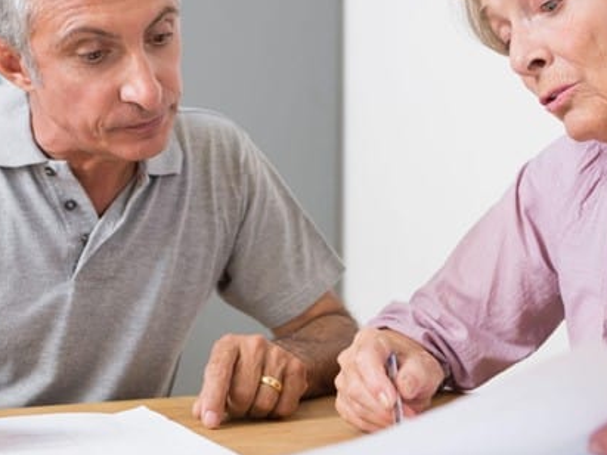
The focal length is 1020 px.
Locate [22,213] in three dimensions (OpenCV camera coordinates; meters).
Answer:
(-0.39, -0.02, 1.44)

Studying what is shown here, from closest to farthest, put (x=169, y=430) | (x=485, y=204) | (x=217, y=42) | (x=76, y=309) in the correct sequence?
(x=169, y=430) → (x=76, y=309) → (x=485, y=204) → (x=217, y=42)

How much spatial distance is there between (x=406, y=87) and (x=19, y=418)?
5.36ft

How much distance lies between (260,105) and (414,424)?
2.11 meters

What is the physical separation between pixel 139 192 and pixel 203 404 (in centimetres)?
50

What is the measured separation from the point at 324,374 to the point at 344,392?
246mm

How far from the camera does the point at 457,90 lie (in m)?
2.32

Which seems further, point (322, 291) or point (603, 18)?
point (322, 291)

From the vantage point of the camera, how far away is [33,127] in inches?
58.8

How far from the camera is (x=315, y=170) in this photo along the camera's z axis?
2792 mm

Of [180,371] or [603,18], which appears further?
[180,371]

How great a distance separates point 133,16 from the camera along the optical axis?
1.37 metres

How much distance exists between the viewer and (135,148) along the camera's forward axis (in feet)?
4.61

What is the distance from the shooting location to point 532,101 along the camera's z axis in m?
2.06

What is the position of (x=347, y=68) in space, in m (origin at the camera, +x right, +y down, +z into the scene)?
(0.12, -0.44, 2.83)

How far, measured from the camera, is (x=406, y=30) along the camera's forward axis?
8.24 feet

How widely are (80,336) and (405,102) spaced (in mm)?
1308

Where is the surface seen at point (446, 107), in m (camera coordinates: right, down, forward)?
(0.33, -0.28, 2.36)

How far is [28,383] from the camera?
144cm

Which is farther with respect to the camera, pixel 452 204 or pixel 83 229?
pixel 452 204

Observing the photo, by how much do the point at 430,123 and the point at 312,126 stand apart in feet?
1.51

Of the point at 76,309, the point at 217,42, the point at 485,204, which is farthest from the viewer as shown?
the point at 217,42

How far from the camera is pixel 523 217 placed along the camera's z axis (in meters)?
1.28
